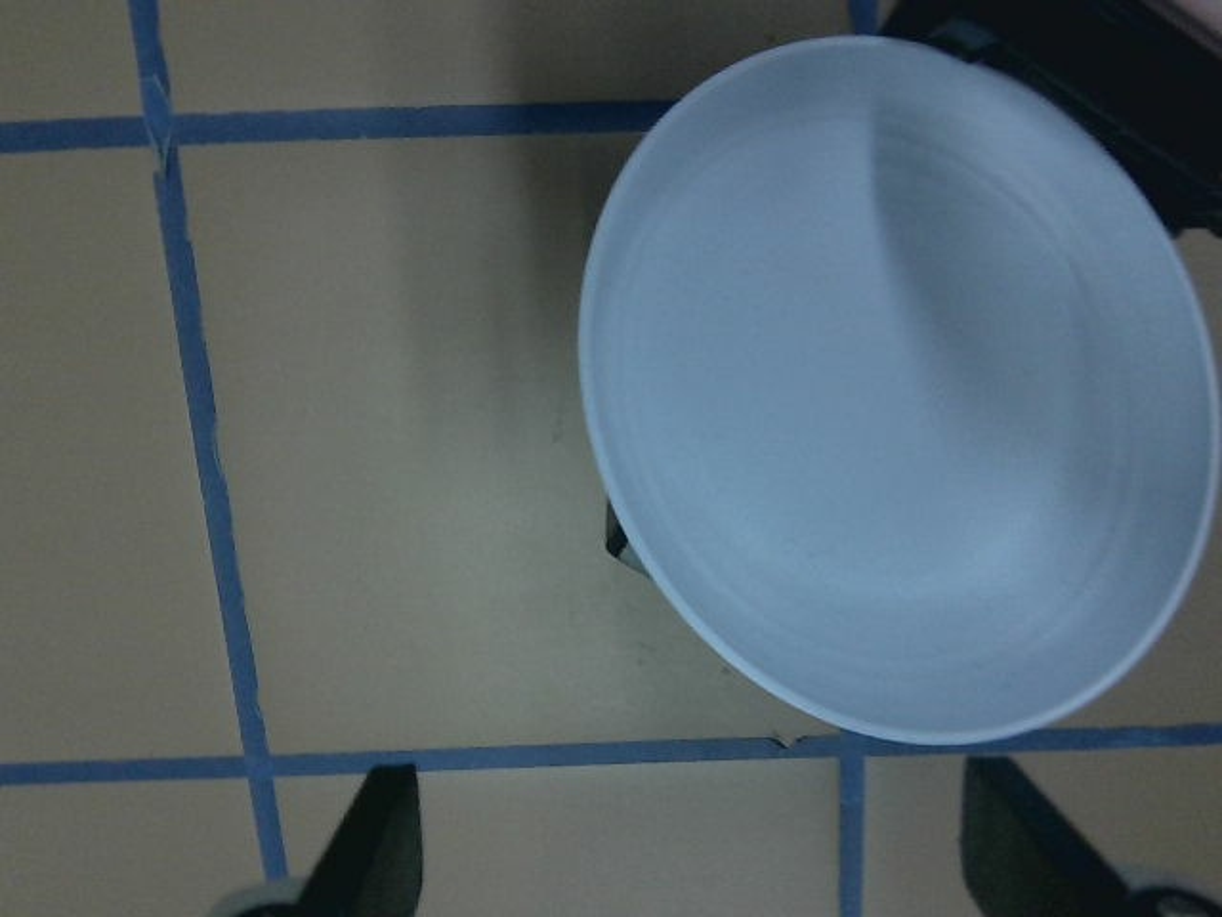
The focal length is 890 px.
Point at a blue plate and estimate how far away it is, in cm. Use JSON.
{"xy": [896, 381], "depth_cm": 29.0}
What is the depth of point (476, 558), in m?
0.33
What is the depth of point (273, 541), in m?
0.33
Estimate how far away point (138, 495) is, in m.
0.32
